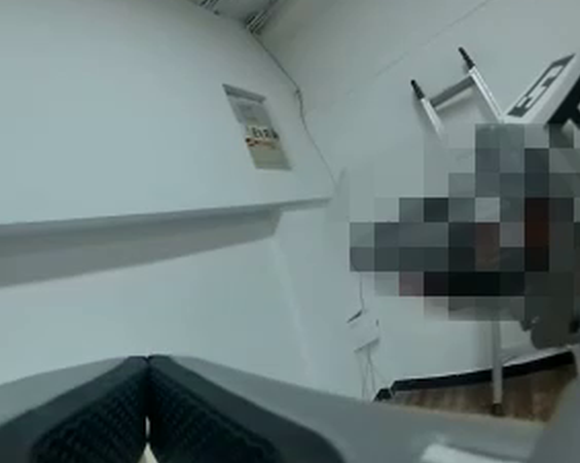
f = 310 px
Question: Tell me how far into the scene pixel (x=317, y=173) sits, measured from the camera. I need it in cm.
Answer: 235.1 cm

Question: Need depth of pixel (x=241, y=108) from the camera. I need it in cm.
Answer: 184.9 cm

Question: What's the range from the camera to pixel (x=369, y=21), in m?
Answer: 2.171 m

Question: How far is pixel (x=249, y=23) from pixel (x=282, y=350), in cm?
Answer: 260.9 cm

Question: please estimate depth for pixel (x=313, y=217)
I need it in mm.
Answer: 2278 mm

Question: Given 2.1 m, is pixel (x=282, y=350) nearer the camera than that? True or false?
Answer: true

